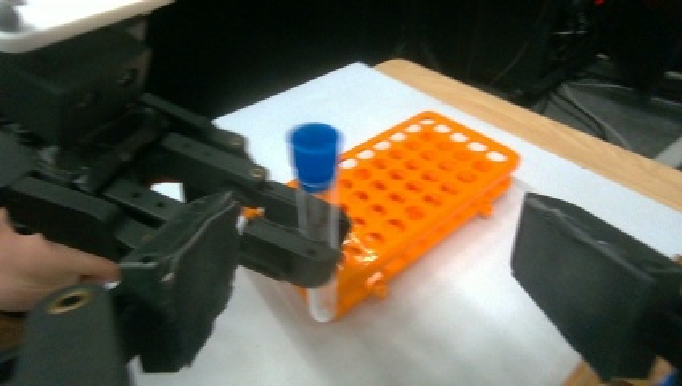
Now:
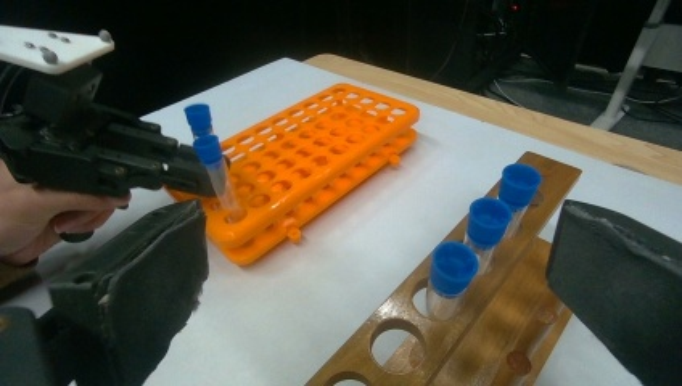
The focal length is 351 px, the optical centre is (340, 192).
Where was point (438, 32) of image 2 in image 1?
[510, 29]
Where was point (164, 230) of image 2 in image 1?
on the gripper
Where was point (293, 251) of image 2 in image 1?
[378, 309]
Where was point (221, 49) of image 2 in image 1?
[283, 35]
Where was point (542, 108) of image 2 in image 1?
[616, 118]
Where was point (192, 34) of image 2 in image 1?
[256, 20]
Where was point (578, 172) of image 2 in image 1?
out of view
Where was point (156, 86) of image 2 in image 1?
[219, 72]
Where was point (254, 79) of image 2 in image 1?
[327, 86]
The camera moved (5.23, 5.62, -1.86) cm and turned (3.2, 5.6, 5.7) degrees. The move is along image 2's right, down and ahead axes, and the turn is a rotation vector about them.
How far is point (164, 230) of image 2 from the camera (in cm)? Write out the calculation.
Same point in image 1: it moves with the camera, so can't triangulate
Depth by eye: about 7.2 cm
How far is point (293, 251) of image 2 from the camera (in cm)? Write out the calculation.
Same point in image 1: (378, 309)
Lens distortion: small
With the camera's turn undone = (378, 309) rotated by (-3.2, -5.6, -5.7) degrees = (357, 327)
Shift in y = 327 - 251 = 76 px
Pixels from centre = 327 - 192 = 135 px
Depth = (focal length * move down - pixels from centre * move ahead) / shift = (351 * 5.62 - 135 * (-1.86)) / 76 = (1972.62 - (-251.1)) / 76 = 2223.72 / 76 = 29.3 cm
